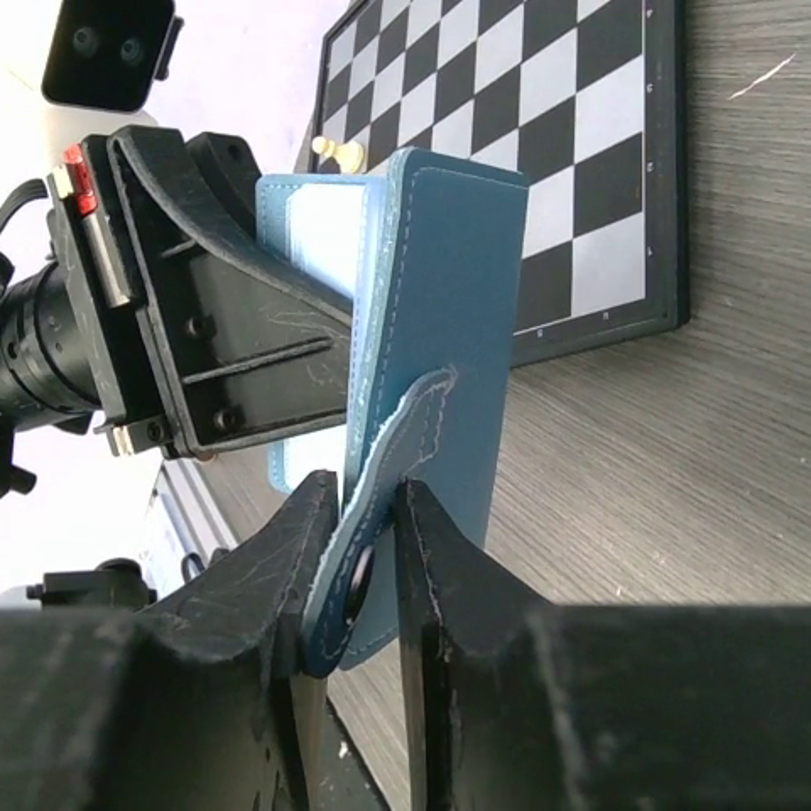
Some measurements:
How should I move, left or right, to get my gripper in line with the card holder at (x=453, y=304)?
That's right.
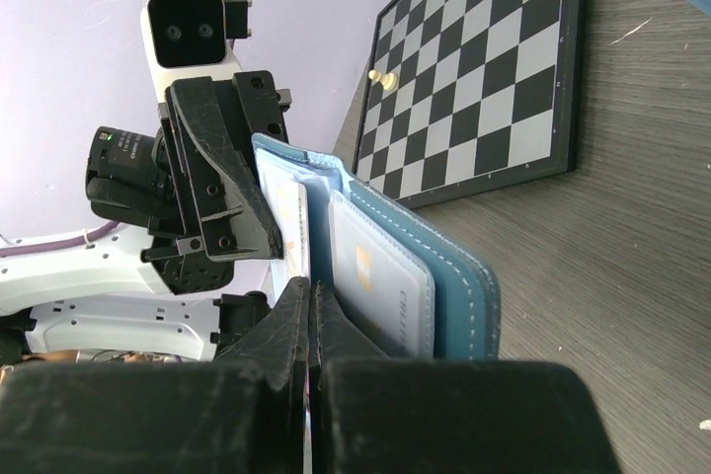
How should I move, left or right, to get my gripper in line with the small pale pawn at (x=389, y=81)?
That's right.
